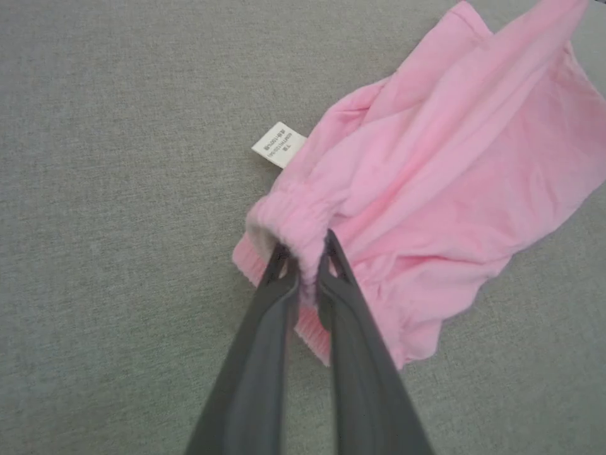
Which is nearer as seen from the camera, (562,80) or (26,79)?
(26,79)

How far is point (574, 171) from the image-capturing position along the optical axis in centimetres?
22.3

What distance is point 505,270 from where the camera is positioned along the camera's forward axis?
201 millimetres

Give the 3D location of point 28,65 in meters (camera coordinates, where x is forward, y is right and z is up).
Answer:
(0.174, -0.169, 0.099)

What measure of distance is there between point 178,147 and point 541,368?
0.257 m

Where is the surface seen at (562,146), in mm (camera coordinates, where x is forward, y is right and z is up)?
(228, 194, 60)

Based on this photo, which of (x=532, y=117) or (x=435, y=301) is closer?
(x=435, y=301)

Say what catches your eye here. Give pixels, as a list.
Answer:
- gathered waistband (286, 218)

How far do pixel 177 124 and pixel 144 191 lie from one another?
4.7cm

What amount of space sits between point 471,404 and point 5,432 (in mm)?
225

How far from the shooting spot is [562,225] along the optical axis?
0.736 ft

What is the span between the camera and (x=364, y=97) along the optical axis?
0.670ft

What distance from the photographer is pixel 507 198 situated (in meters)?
0.199

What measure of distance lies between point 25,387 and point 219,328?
86mm

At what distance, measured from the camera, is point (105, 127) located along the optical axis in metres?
0.170

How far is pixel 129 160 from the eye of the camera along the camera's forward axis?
166 millimetres

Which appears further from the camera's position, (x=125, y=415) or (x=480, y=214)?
(x=480, y=214)

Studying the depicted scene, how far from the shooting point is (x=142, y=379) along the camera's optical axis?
0.139 metres
